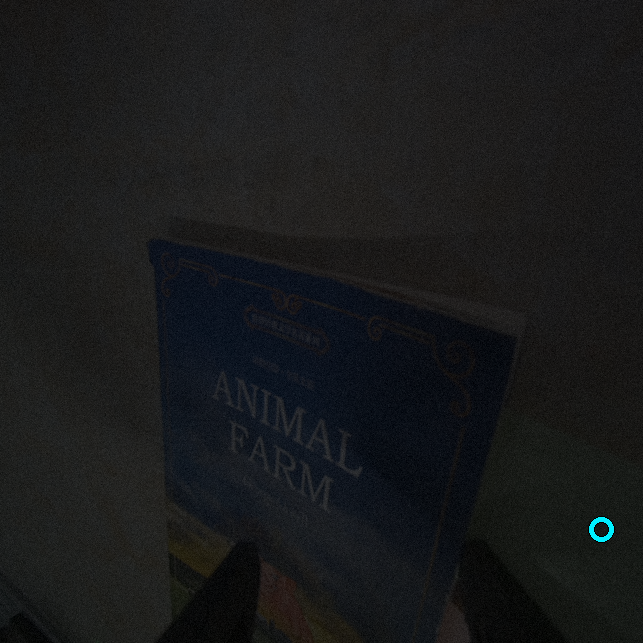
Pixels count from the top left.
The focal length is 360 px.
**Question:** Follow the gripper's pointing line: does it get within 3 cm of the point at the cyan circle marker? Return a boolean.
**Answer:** False

